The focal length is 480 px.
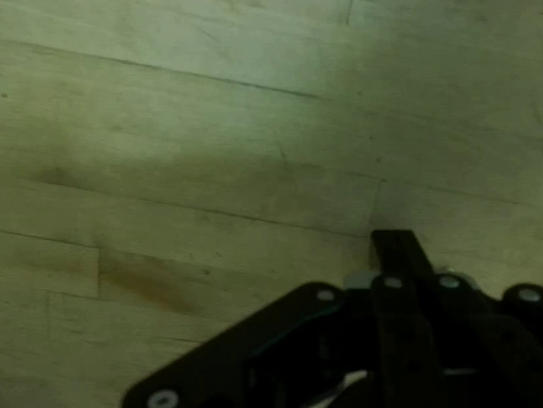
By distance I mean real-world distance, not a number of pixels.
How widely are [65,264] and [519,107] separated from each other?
0.172 meters

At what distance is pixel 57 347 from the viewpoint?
20.7 cm

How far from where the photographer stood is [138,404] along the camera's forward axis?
0.085 m

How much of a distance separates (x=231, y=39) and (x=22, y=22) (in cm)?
6.6

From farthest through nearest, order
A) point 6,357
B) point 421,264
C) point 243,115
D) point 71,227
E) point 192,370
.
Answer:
point 6,357 → point 71,227 → point 243,115 → point 421,264 → point 192,370

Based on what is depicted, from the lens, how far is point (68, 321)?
0.201m

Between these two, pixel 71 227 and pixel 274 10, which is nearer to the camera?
pixel 274 10

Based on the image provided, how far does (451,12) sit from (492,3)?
0.039ft

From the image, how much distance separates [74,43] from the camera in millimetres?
159

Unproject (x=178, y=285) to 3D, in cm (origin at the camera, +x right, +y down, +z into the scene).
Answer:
(-3.6, 3.2, 19.0)

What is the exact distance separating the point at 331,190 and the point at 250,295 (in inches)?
2.11

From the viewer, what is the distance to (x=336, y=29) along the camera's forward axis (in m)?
0.149

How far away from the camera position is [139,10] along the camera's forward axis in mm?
153

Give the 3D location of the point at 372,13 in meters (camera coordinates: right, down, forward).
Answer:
(0.031, -0.058, 0.146)

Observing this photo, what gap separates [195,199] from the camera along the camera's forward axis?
0.574 ft

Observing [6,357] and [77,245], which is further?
[6,357]

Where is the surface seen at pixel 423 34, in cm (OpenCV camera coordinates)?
(4.7, -5.2, 14.7)

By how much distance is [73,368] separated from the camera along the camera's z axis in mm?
211

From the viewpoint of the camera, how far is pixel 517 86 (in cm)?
14.9

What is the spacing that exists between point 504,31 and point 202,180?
0.108 metres

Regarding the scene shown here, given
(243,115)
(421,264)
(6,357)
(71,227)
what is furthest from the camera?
(6,357)

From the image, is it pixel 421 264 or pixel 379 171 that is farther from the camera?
pixel 379 171

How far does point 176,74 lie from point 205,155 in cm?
2.8
